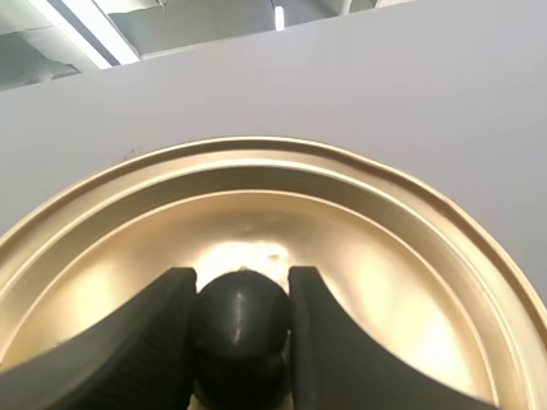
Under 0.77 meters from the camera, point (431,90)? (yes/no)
Yes.

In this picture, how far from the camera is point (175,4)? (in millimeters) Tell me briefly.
Point (175,4) sits 3080 millimeters from the camera.

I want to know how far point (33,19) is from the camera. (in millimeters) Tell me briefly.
In camera coordinates, point (33,19) has a depth of 2538 millimeters.

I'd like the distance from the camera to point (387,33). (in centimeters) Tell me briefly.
Seen from the camera, point (387,33) lies at a depth of 42.0 centimeters.

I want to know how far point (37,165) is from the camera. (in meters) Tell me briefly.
Point (37,165) is at a depth of 0.386 meters.

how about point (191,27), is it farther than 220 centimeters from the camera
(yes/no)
Yes.

